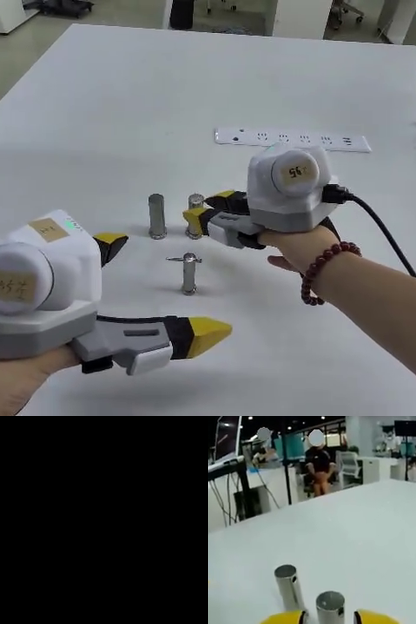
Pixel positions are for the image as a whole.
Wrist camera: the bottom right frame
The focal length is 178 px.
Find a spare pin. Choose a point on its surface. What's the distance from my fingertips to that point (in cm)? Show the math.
Where the fingertips would meet: pixel (325, 614), depth ≈ 12.5 cm
Spare pin: pixel (287, 584), depth ≈ 14.1 cm
Forward = object depth − fingertip depth = 14.1 − 12.5 = 1.6 cm
Right of the fingertips ≈ -3.1 cm
Down from the fingertips ≈ -1.9 cm
Straight-line distance = √(forward² + right² + down²) = √(1.6² + (-3.1)² + (-1.9)²) = 4.0 cm
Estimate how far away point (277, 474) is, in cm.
197.6
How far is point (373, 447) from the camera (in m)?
4.940
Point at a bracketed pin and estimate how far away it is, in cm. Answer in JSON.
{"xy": [331, 613], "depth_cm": 10.5}
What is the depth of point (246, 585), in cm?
22.3
